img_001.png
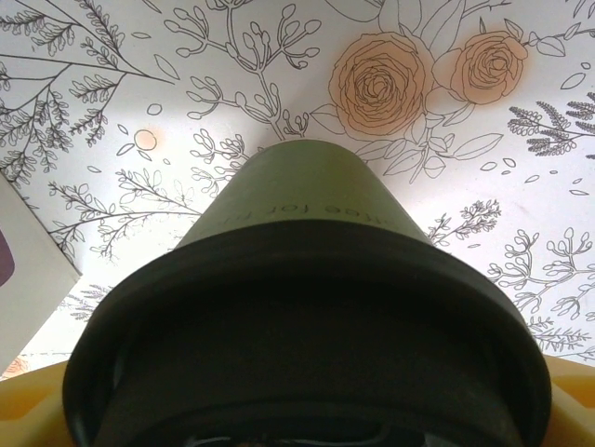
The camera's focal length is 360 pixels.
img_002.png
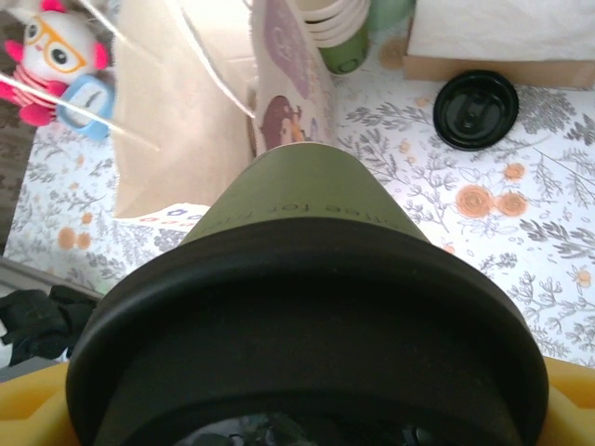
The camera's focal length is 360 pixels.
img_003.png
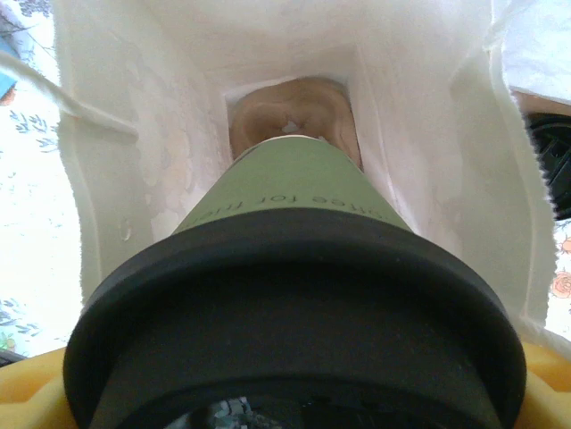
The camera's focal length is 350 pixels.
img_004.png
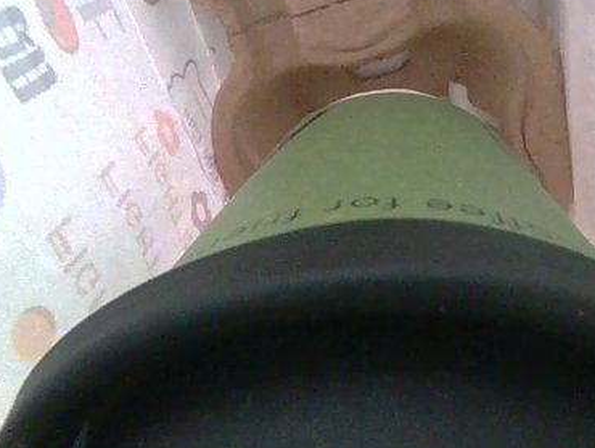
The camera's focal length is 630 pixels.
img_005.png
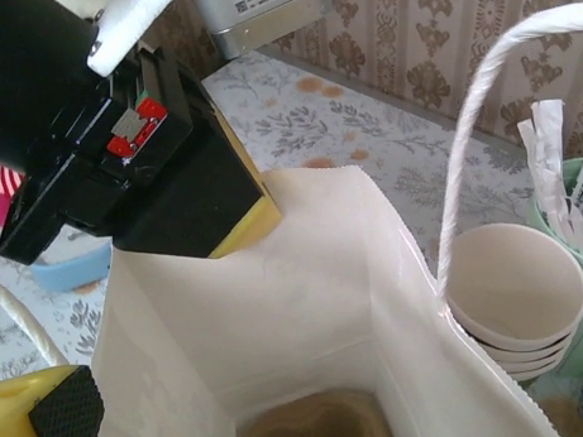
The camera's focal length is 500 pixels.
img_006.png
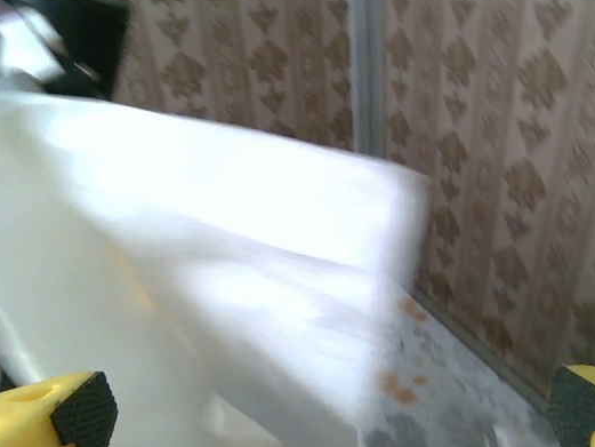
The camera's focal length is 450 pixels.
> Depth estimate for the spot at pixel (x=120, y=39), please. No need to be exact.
25 cm
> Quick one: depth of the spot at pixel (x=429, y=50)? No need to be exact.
67 cm
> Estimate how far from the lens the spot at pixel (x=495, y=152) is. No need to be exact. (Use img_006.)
60 cm
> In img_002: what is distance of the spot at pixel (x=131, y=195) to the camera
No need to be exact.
28 cm
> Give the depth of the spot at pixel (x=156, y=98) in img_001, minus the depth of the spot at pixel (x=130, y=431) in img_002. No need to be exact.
9 cm
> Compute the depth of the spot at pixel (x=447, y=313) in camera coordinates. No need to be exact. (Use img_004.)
5 cm
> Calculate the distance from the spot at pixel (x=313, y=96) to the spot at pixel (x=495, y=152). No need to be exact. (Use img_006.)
35 cm
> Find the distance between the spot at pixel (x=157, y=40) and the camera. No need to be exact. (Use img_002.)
31 cm
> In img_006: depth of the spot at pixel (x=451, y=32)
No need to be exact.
61 cm
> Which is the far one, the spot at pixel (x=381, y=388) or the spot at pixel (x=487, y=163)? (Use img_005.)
the spot at pixel (x=487, y=163)
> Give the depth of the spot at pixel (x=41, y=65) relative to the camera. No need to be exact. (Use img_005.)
15 cm
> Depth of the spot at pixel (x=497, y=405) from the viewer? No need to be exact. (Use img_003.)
6 cm
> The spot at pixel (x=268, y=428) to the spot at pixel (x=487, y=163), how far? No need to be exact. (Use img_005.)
40 cm
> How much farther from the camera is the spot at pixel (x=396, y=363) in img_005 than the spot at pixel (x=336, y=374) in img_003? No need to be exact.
25 cm
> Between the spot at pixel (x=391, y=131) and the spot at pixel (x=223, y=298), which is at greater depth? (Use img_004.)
the spot at pixel (x=391, y=131)
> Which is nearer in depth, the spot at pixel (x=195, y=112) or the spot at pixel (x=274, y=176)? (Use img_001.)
the spot at pixel (x=274, y=176)
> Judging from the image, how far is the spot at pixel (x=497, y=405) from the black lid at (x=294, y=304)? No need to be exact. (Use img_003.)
4 cm
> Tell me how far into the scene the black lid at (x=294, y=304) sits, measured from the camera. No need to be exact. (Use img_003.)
5 cm
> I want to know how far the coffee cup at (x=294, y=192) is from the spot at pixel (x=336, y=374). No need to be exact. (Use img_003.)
4 cm
